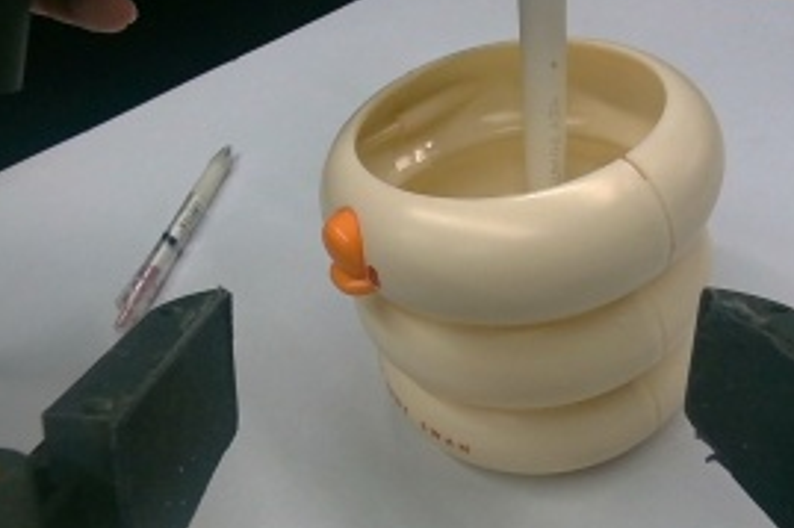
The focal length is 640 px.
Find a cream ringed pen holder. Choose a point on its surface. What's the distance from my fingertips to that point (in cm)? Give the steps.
Where the fingertips would meet: at (453, 337), depth ≈ 11.2 cm
Cream ringed pen holder: at (523, 290), depth ≈ 13.4 cm
Forward = object depth - fingertip depth = 13.4 - 11.2 = 2.2 cm
Right of the fingertips ≈ 1.7 cm
Down from the fingertips ≈ -0.8 cm
Distance = √(forward² + right² + down²) = √(2.2² + 1.7² + (-0.8)²) = 2.9 cm
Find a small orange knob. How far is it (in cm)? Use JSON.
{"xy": [355, 275], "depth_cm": 15.2}
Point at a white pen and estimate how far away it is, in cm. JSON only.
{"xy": [137, 296], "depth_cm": 29.6}
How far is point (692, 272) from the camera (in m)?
0.158
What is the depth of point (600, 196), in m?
0.129
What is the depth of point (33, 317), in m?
0.313
